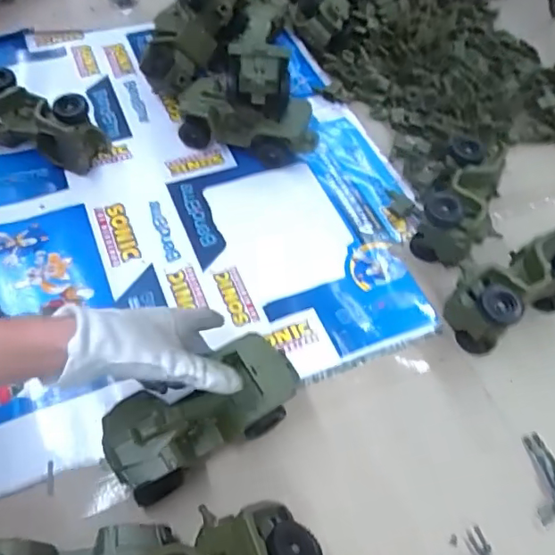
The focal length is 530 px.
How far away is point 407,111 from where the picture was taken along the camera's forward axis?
0.78 metres

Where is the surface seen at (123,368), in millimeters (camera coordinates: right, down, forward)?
(-117, 70, 408)

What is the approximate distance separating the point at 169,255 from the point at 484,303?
1.191 feet

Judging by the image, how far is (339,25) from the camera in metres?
0.81

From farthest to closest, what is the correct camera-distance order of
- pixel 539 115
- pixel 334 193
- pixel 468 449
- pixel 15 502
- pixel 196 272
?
pixel 539 115 > pixel 334 193 > pixel 196 272 > pixel 468 449 > pixel 15 502

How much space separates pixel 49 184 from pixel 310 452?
0.49 meters

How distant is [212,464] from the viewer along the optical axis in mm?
530

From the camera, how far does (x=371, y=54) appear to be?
851 millimetres

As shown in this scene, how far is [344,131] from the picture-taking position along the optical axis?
2.604ft

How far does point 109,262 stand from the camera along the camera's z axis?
0.64 m

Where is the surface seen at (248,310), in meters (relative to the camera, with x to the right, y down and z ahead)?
(-0.033, 0.038, 0.617)

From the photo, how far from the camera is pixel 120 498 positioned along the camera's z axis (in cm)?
49.5

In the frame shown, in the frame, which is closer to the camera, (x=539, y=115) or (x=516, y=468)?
(x=516, y=468)

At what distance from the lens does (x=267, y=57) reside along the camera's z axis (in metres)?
0.65

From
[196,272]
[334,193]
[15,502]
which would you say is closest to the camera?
[15,502]

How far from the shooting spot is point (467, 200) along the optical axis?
0.62 m

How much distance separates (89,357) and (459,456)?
372 mm

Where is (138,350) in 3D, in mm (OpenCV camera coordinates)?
(-107, 56, 411)

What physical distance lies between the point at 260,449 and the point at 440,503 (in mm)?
181

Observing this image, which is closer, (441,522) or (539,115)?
(441,522)

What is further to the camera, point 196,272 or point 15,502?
point 196,272

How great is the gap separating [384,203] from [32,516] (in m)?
0.54

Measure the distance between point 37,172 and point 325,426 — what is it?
1.644 ft
